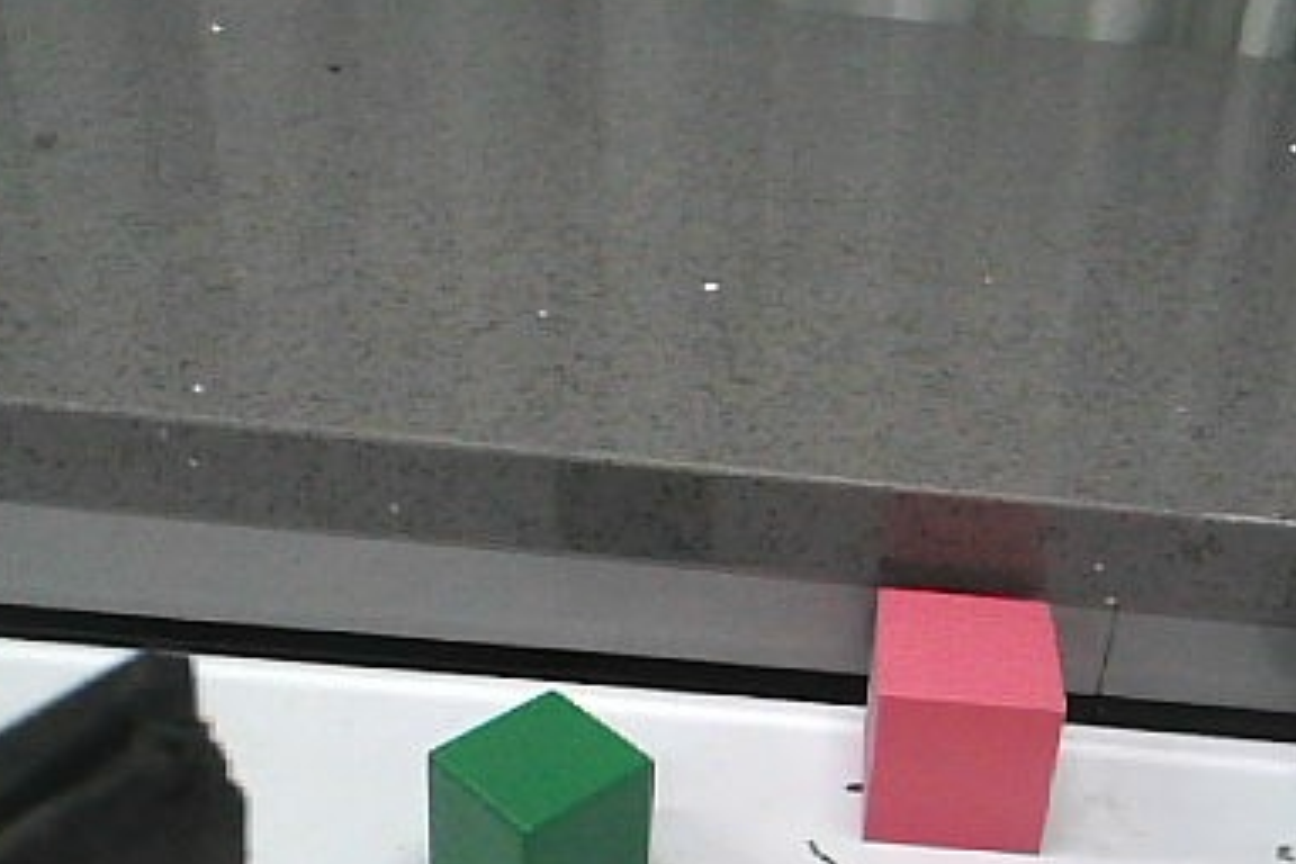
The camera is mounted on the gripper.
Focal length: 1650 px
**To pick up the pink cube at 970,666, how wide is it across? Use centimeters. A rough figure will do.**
6 cm

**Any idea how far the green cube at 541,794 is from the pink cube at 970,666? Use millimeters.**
141 mm

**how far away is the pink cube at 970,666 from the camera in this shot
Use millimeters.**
530 mm

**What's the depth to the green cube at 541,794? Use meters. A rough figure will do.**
0.48 m

